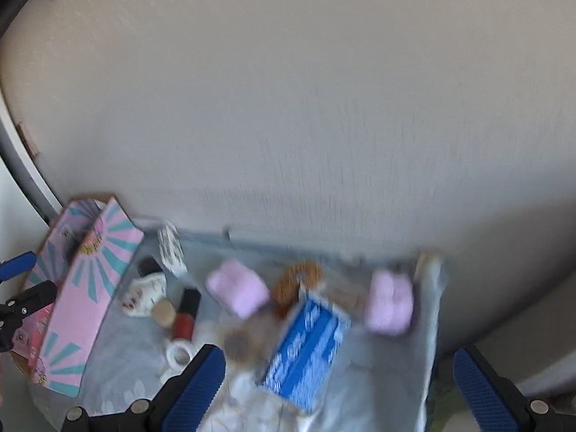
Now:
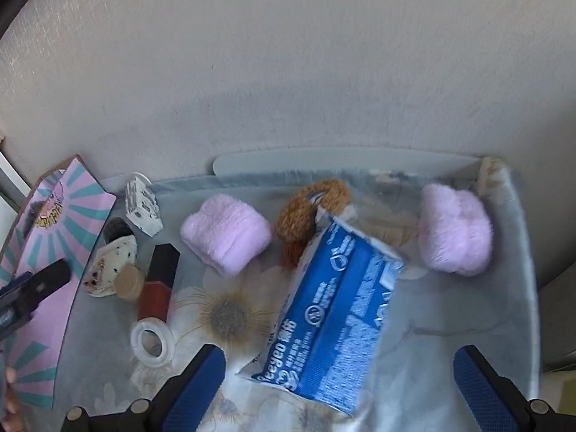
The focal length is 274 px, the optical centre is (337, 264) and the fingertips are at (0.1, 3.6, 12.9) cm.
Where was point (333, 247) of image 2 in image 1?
[306, 314]
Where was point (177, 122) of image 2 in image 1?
[205, 198]
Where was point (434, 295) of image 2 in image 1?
[369, 345]
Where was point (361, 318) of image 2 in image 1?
[319, 356]
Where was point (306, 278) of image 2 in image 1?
[289, 329]
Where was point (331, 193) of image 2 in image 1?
[310, 275]
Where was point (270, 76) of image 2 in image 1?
[277, 185]
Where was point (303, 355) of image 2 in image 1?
[284, 374]
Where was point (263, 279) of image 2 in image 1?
[261, 324]
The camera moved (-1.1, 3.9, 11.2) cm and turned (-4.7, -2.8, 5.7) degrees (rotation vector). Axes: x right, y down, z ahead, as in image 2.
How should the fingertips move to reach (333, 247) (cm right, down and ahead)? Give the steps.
In image 1: (306, 314)
Lens distortion: small
Without the rotation = (306, 314) rotated by (4.7, 2.8, -5.7) degrees = (324, 293)
Parallax in y = 293 - 247 = 46 px
Pixels from centre = 293 - 264 = 29 px
Depth = (focal length * move down - pixels from centre * move ahead) / parallax = (274 * 3.9 - 29 * 11.2) / 46 = (1068.6 - 324.8) / 46 = 743.8 / 46 = 16.2 cm
Right of the camera = (x - centre x) * depth / focal length = (333 - 337) * 16.2 / 274 = -0.2 cm
Down from the camera = (y - centre y) * depth / focal length = (247 - 264) * 16.2 / 274 = -1.0 cm
Offset = (right, down, depth) - fingertips = (-0.2, -1.0, 16.2) - (0.1, 3.6, 12.9) = (-0.3, -4.6, 3.3) cm
Between the fingers? no
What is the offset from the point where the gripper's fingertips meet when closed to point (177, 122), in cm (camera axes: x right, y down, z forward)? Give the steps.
In image 1: (205, 198)
Lens distortion: too large to triangulate
Depth by eye: about 20.1 cm
Right of the camera: about -15.2 cm
Down from the camera: about -13.5 cm
Offset = (right, down, depth) - fingertips = (-15.2, -13.5, 20.1) - (0.1, 3.6, 12.9) = (-15.3, -17.1, 7.2) cm
Between the fingers? no
